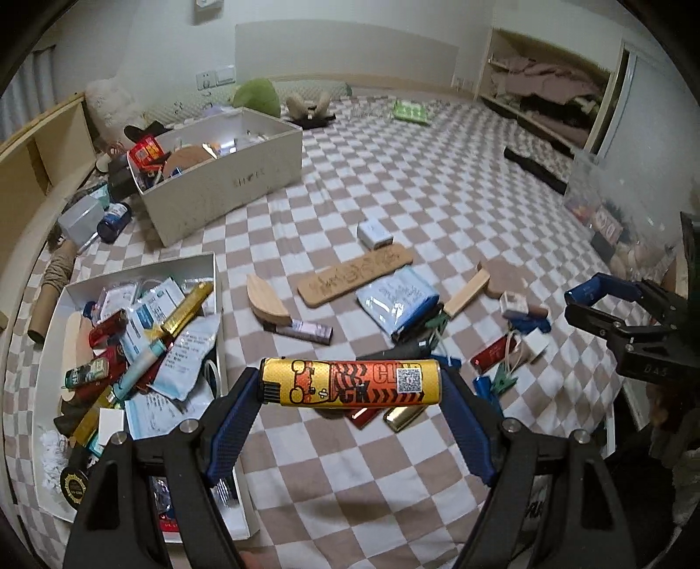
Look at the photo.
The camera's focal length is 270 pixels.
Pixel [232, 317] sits 0.304 m from the camera.
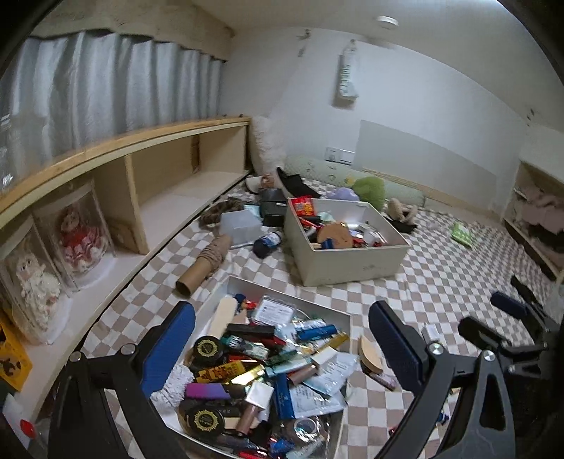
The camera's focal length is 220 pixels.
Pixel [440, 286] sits 0.545 m from the camera.
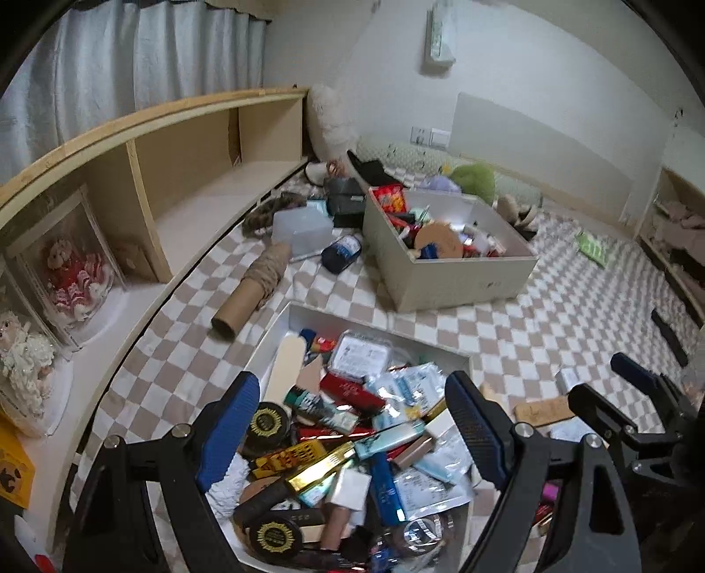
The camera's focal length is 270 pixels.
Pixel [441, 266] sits 0.402 m from the camera.
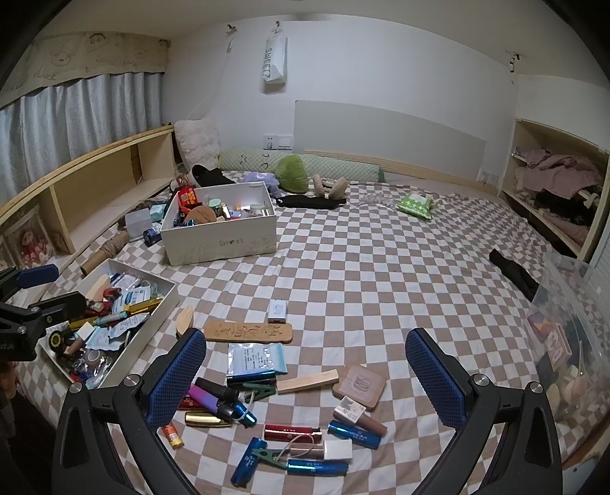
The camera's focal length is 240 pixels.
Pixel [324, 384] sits 0.329 m from the camera.
